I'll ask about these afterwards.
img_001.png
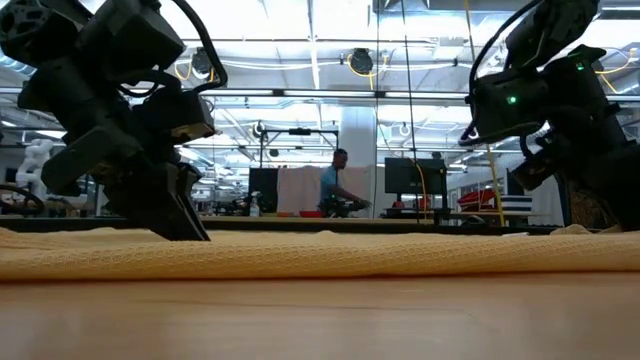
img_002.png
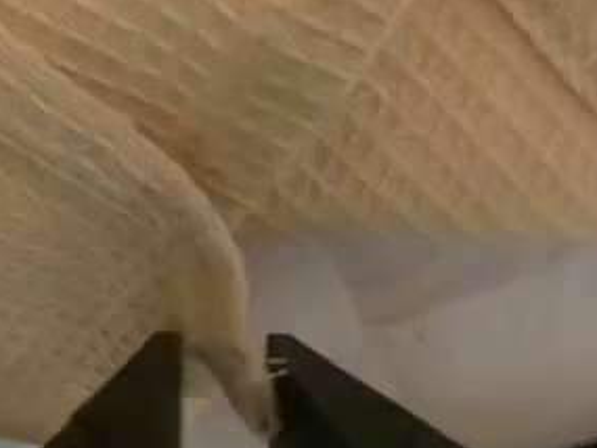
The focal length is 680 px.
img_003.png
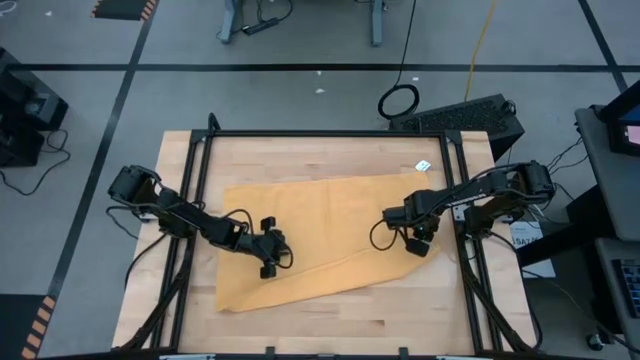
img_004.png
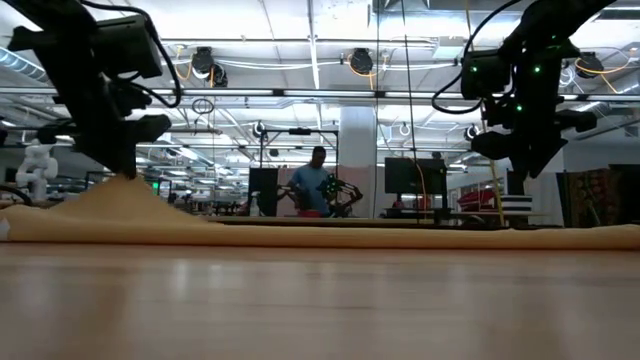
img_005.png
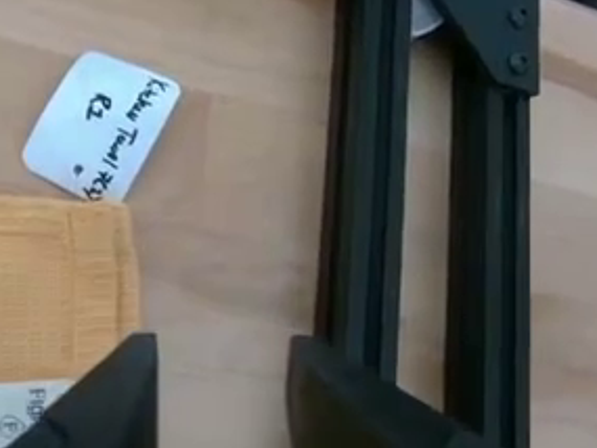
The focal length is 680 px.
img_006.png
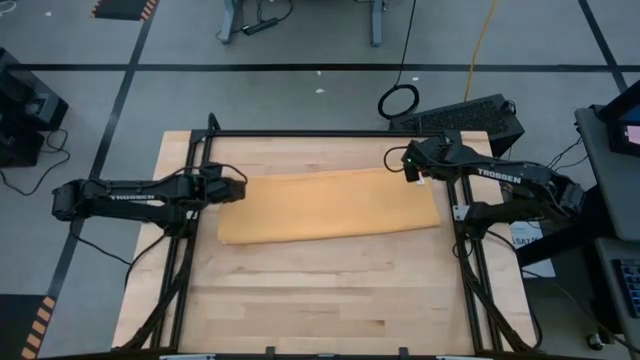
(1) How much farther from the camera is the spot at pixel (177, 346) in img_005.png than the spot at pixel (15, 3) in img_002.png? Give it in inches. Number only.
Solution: 5.1
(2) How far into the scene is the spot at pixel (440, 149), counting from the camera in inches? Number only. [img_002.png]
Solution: 4.4
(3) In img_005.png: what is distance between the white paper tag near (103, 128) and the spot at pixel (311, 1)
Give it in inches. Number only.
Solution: 4.0
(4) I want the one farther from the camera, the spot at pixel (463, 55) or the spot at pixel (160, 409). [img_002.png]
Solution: spot at pixel (463, 55)
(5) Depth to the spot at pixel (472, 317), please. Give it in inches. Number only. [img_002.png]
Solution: 5.5
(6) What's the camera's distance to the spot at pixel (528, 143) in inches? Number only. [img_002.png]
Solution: 4.5
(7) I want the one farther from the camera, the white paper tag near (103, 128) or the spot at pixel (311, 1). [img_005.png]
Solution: spot at pixel (311, 1)
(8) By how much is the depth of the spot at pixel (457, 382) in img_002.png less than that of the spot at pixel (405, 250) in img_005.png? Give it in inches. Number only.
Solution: 4.2
